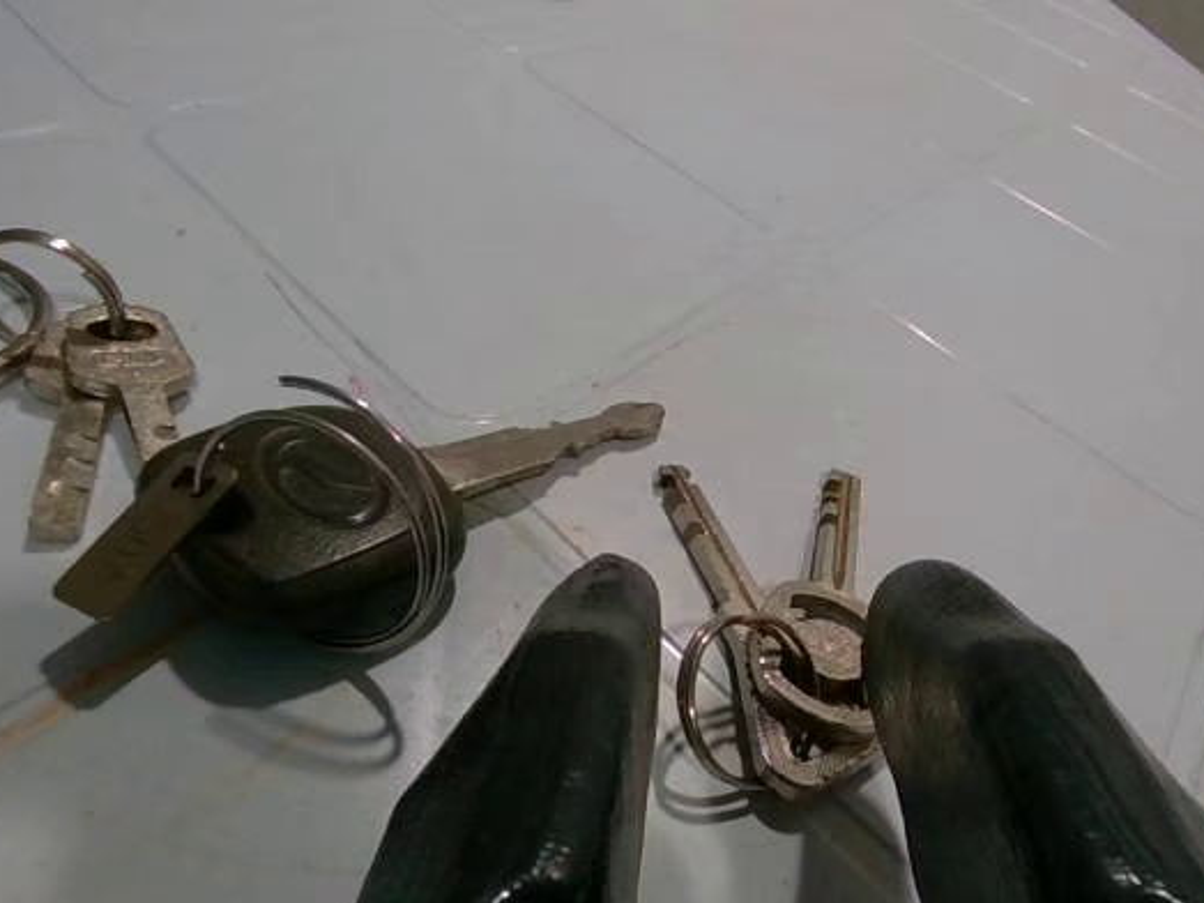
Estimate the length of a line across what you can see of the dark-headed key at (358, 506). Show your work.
Physical span ≈ 2.7 cm
Edges: (358, 410), (360, 636)
Span in the image = √((360 - 358)² + (636 - 410)²) = 226 px
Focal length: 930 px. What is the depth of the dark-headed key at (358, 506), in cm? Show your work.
Depth = focal length · physical span / span in the image = 930 · 2.7 / 226 = 11.1 cm
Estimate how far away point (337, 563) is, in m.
0.102
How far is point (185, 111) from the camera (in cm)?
18.2
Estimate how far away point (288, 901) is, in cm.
9.2
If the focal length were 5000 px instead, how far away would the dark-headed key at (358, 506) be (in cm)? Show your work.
Depth = focal length · physical span / span in the image = 5000 · 2.7 / 226 = 59.7 cm
